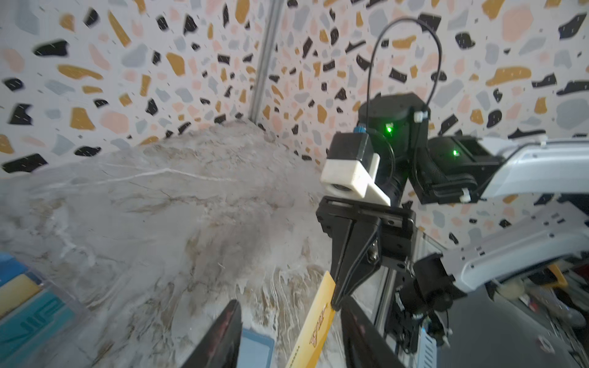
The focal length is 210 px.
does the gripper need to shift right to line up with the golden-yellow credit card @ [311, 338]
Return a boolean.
true
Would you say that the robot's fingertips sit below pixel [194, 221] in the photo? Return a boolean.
true
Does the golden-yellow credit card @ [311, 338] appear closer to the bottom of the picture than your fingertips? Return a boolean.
true
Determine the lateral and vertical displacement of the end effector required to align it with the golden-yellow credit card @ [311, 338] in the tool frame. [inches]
right by 0.7; down by 3.3
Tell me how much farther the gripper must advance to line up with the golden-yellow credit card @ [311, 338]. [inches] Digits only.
1.6
